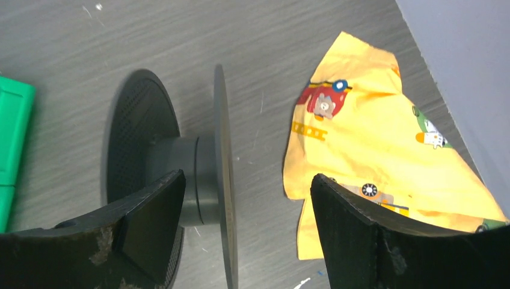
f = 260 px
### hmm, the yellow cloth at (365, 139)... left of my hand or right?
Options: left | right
right

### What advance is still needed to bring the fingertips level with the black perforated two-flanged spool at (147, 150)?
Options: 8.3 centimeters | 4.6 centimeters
4.6 centimeters

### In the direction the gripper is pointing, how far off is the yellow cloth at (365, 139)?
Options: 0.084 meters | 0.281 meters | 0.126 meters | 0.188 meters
0.126 meters

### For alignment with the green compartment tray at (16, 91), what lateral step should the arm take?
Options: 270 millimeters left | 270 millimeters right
270 millimeters left

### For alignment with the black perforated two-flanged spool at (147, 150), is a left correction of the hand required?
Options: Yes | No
Yes

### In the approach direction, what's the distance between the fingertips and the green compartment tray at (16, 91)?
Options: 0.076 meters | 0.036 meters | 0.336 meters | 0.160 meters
0.160 meters

